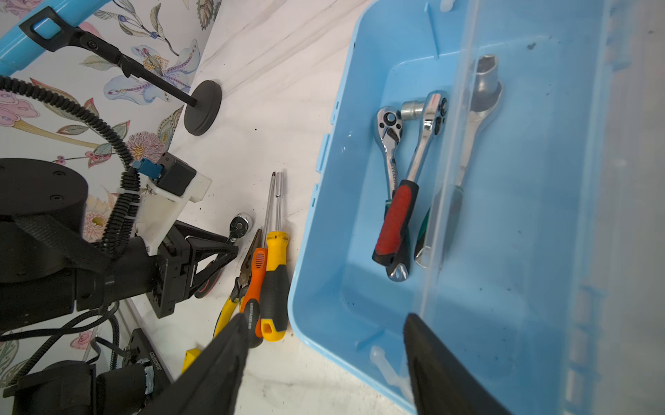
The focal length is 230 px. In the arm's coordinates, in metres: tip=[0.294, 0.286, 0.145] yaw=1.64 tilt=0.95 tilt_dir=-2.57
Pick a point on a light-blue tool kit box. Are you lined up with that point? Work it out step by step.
Light-blue tool kit box: at (313, 251)
Where the gripper would land, going straight down: (406, 302)
Offset right in the image ~ -0.054 m
Offset up in the image ~ 0.039 m
Image right, in the arm's axes = (cos(yaw), sin(yaw)) = (cos(1.64), sin(1.64)) = (-0.069, 0.998)
Image up, in the arm's axes = (-sin(yaw), cos(yaw)) = (-0.998, -0.069)
Move = offset right * image right + offset up * image up = -0.054 * (-0.069, 0.998) + 0.039 * (-0.998, -0.069) = (-0.035, -0.057) m
New position = tip + move = (0.294, 0.286) + (-0.035, -0.057) = (0.259, 0.229) m
Length of the move = sqrt((-0.035)**2 + (-0.057)**2) = 0.067 m
Lined up (within 0.02 m)? 0.067 >= 0.02, so no
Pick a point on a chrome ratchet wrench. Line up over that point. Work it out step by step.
Chrome ratchet wrench: at (240, 223)
Where the gripper would land, going straight down: (406, 302)
Offset right in the image ~ -0.205 m
Offset up in the image ~ 0.087 m
Image right, in the arm's axes = (cos(yaw), sin(yaw)) = (cos(1.64), sin(1.64)) = (-0.069, 0.998)
Image up, in the arm's axes = (-sin(yaw), cos(yaw)) = (-0.998, -0.069)
Move = offset right * image right + offset up * image up = -0.205 * (-0.069, 0.998) + 0.087 * (-0.998, -0.069) = (-0.073, -0.211) m
New position = tip + move = (0.294, 0.286) + (-0.073, -0.211) = (0.221, 0.075) m
Length of the move = sqrt((-0.073)**2 + (-0.211)**2) = 0.223 m
Already lined up (within 0.02 m)? 0.223 >= 0.02, so no
